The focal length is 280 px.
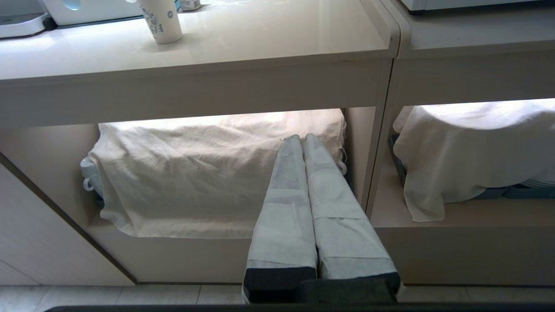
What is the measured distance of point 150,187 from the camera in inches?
32.39

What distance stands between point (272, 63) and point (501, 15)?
385 millimetres

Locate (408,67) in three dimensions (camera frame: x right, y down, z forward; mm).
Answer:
(202, -143, 436)

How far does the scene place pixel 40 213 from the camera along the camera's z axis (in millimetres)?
756

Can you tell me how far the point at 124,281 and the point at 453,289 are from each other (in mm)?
1215

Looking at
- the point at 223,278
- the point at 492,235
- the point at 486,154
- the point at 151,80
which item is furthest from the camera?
the point at 223,278

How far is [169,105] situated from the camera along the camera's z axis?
504mm

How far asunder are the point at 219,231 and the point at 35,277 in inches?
34.20

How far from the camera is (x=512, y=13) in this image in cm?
46.2

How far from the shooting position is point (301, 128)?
74.8cm

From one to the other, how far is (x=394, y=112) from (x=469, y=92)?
4.64 inches

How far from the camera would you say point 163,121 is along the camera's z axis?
2.695 feet

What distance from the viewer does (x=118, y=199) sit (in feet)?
2.758

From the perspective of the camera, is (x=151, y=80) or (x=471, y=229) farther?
(x=471, y=229)

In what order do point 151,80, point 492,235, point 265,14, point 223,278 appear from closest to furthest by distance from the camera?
point 151,80, point 265,14, point 492,235, point 223,278

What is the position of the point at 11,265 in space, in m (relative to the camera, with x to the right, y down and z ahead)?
(-0.974, 0.388, 1.016)

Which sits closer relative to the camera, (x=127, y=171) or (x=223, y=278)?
(x=127, y=171)

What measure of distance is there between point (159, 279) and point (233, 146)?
678 millimetres

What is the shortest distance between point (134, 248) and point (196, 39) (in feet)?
2.342

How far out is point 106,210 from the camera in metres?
0.845

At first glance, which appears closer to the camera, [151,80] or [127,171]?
[151,80]

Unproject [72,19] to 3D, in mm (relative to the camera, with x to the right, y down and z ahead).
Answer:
(-498, -337, 675)

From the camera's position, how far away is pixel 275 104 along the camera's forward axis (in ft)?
1.619
